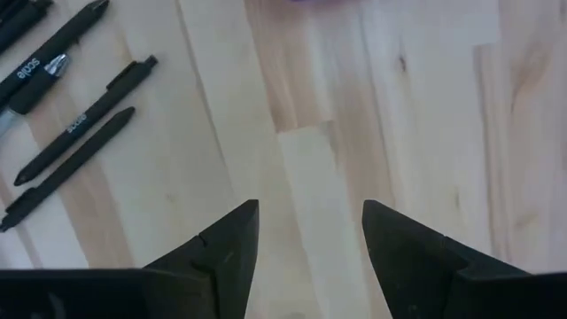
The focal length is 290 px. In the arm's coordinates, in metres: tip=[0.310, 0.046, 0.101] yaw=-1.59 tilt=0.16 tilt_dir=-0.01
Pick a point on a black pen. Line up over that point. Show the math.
Black pen: at (19, 211)
Going straight down, the gripper lands at: (298, 155)
Gap right in the picture ≈ -0.214 m
Gap up in the picture ≈ -0.043 m
Picture right, in the arm's axes = (cos(yaw), sin(yaw)) = (cos(-1.59), sin(-1.59)) = (-0.019, -1.000)
Picture up, in the arm's axes = (-sin(yaw), cos(yaw)) = (1.000, -0.019)
Move = gap right * picture right + gap up * picture up = -0.214 * (-0.019, -1.000) + (-0.043) * (1.000, -0.019) = (-0.039, 0.215) m
New position = tip + move = (0.310, 0.046) + (-0.039, 0.215) = (0.271, 0.261) m
Distance to move = sqrt((-0.039)^2 + 0.215^2) = 0.219 m
Lined up before the move (within 0.02 m)? 0.219 >= 0.02, so no
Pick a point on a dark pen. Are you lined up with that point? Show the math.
Dark pen: at (67, 35)
Going straight down, the gripper lands at: (298, 155)
Gap right in the picture ≈ -0.158 m
Gap up in the picture ≈ 0.084 m
Picture right, in the arm's axes = (cos(yaw), sin(yaw)) = (cos(-1.59), sin(-1.59)) = (-0.019, -1.000)
Picture up, in the arm's axes = (-sin(yaw), cos(yaw)) = (1.000, -0.019)
Move = gap right * picture right + gap up * picture up = -0.158 * (-0.019, -1.000) + 0.084 * (1.000, -0.019) = (0.087, 0.156) m
New position = tip + move = (0.310, 0.046) + (0.087, 0.156) = (0.397, 0.202) m
Distance to move = sqrt(0.087^2 + 0.156^2) = 0.179 m
Lined up (within 0.02 m)? 0.179 >= 0.02, so no
